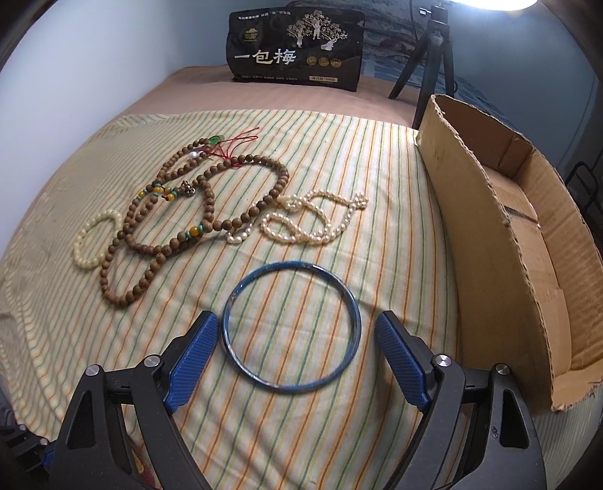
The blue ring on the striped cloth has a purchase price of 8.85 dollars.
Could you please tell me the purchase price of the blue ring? 8.85 dollars
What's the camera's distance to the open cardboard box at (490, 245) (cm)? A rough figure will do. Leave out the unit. 8
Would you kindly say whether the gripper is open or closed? It is open.
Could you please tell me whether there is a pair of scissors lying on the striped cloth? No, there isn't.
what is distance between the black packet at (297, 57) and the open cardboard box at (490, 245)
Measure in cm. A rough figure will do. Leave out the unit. 38
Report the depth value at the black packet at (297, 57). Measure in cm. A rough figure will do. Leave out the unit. 28
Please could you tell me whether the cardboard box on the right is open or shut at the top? It is open.
